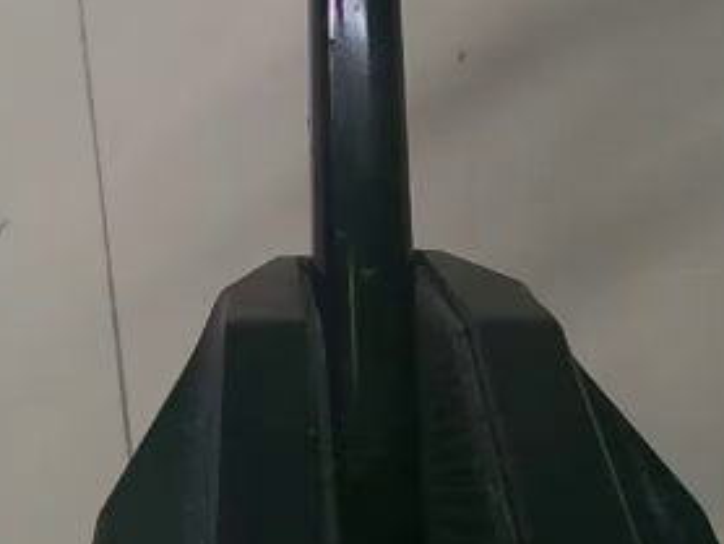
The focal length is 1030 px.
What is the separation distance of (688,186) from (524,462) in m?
0.14

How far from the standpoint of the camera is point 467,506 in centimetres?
7.0

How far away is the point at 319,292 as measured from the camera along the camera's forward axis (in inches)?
3.66

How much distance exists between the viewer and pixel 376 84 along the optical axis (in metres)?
0.10

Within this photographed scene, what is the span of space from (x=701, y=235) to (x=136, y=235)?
6.59 inches

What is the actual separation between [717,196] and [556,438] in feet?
0.42

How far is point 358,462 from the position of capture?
85mm

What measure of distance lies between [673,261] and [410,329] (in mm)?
109

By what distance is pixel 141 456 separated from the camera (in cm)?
7.0

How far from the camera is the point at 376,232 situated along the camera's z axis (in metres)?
0.09

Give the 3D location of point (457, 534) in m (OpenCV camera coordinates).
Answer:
(0.006, 0.018, 0.072)

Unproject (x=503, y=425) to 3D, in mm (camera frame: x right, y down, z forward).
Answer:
(9, 10, 69)

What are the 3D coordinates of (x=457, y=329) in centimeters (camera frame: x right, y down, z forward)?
(0.7, 0.4, 7.8)

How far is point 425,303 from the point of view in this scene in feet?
0.29

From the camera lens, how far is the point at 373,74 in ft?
0.33

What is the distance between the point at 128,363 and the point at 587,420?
0.22 m

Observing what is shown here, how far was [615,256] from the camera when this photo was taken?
193mm

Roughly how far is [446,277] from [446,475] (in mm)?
19
